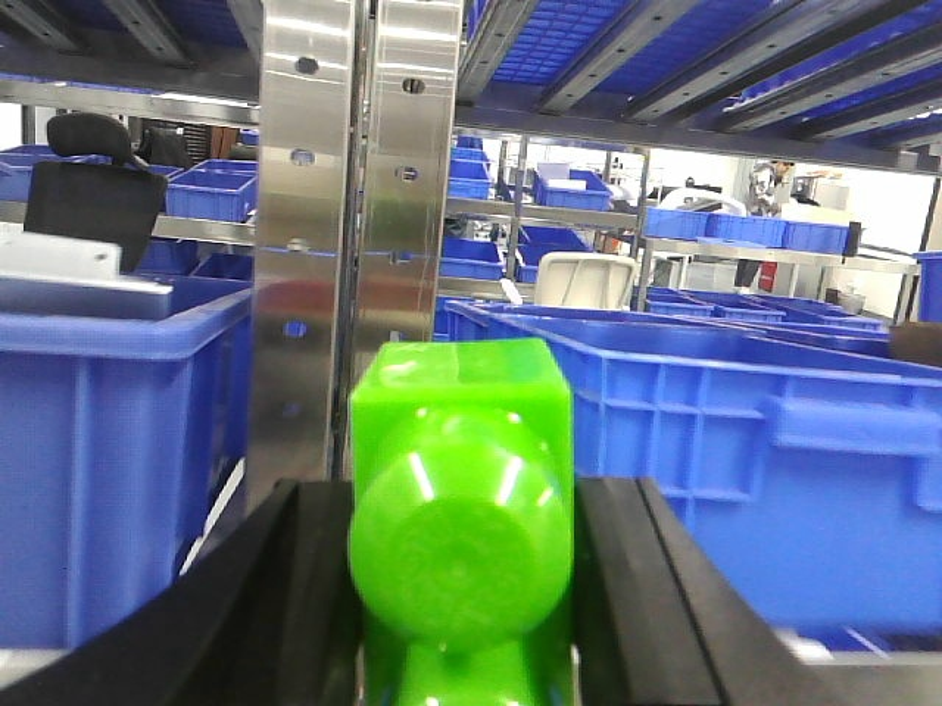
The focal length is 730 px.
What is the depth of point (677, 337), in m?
0.849
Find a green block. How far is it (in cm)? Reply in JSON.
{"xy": [458, 425], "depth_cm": 9.0}
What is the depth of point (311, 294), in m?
0.408
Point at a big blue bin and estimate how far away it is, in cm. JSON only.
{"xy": [764, 441], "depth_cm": 42.3}
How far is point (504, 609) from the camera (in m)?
0.085
